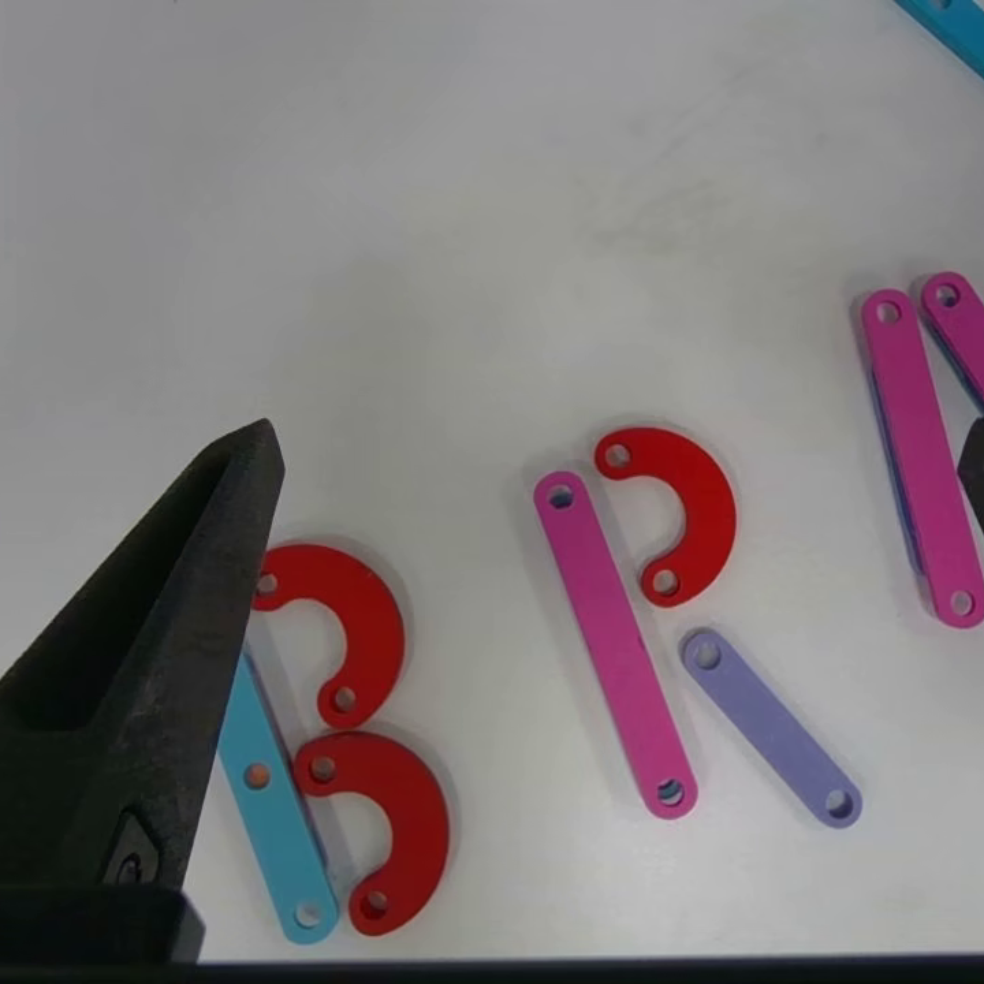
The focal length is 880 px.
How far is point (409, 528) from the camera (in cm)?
33.2
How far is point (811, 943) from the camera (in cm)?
31.6
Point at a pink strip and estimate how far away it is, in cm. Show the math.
Position in the image: (563, 503)
Edge pixels: (553, 473), (679, 817)
Apparent size = sqrt((679 - 553)^2 + (817 - 473)^2) = 366 px
True size: about 13.1 cm
Distance = focal length * true size / apparent size = 880 * 13.1 / 366 = 31.5 cm
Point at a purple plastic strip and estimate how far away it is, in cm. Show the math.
Position in the image: (824, 790)
Edge pixels: (688, 636), (854, 822)
Apparent size = sqrt((854 - 688)^2 + (822 - 636)^2) = 249 px
True size: about 9.0 cm
Distance = focal length * true size / apparent size = 880 * 9.0 / 249 = 31.8 cm
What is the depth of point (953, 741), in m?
0.33
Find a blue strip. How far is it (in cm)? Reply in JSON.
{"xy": [284, 845], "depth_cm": 30.4}
